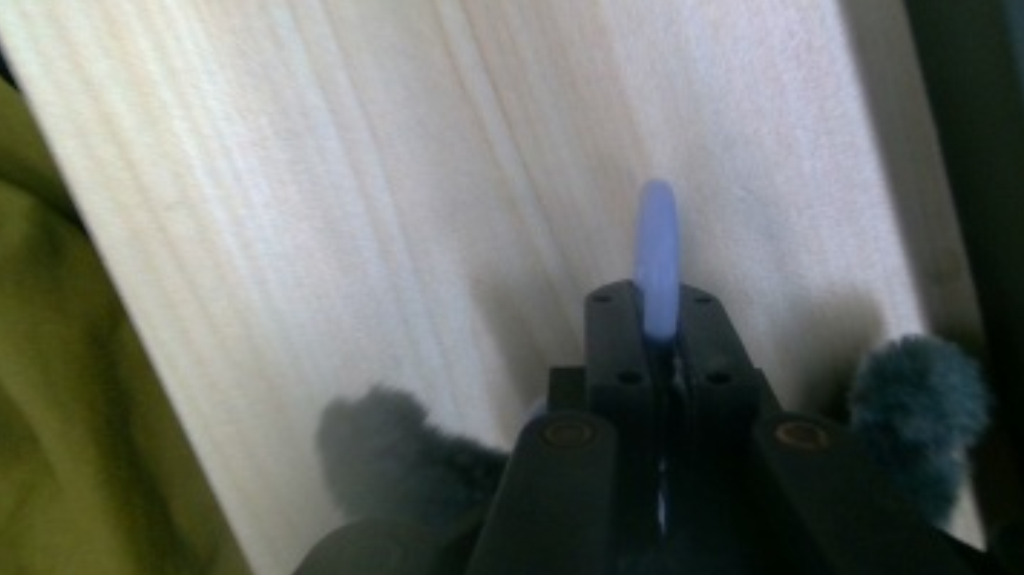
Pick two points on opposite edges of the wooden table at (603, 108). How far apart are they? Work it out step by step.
Physical span ≈ 15.3 cm
Opposite edges: (112, 277), (901, 6)
Span in pixels = √((901 - 112)² + (277 - 6)²) = 834 px
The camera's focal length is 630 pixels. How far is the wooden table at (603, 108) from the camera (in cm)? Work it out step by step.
Distance from the camera = focal length × physical span / span in pixels = 630 × 15.3 / 834 = 11.6 cm
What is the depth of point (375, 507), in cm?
12.9
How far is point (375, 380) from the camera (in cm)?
12.4
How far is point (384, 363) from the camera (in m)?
0.123
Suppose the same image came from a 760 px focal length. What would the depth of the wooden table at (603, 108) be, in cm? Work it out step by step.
Distance from the camera = focal length × physical span / span in pixels = 760 × 15.3 / 834 = 13.9 cm
